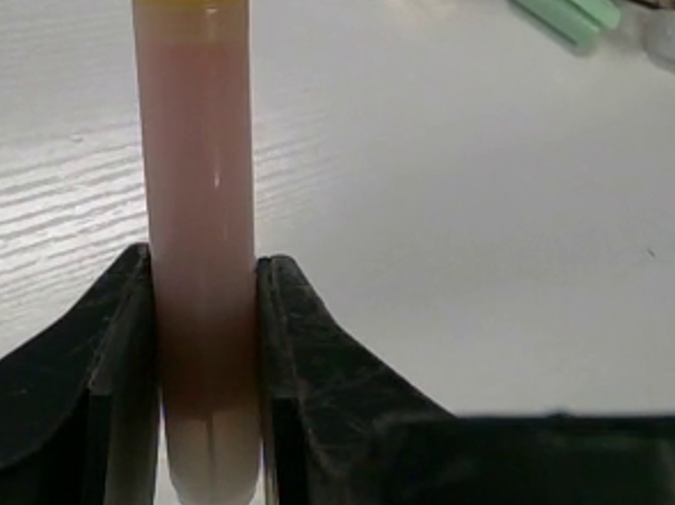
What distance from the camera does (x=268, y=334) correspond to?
104 millimetres

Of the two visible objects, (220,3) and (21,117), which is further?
(21,117)

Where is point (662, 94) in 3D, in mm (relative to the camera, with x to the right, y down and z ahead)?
(144, -71, 411)

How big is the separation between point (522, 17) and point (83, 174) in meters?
0.21

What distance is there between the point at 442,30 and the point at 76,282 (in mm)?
186

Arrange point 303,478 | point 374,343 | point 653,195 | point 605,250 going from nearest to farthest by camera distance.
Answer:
1. point 303,478
2. point 374,343
3. point 605,250
4. point 653,195

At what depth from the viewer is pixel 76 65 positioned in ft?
0.93

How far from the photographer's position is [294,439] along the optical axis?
0.115 ft

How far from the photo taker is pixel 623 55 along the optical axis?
0.41m

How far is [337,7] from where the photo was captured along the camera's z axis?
0.34 metres

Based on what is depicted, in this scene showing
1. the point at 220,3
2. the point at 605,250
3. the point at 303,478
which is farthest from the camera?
the point at 605,250

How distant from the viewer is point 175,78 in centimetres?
10.5

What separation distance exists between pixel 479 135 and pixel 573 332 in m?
0.08

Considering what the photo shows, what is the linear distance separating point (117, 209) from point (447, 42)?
0.524 feet

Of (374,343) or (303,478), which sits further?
(374,343)

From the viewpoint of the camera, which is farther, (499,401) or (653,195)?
(653,195)

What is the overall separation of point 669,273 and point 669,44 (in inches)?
4.38

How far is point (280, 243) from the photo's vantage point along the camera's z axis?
0.971 feet

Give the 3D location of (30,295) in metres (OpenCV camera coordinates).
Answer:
(-0.088, 0.013, 0.253)

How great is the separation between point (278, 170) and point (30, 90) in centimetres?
8.6

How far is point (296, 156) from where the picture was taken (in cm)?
31.0

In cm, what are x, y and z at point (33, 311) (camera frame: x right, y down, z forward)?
(-8.7, 1.7, 25.2)

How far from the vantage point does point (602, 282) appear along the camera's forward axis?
0.35 m
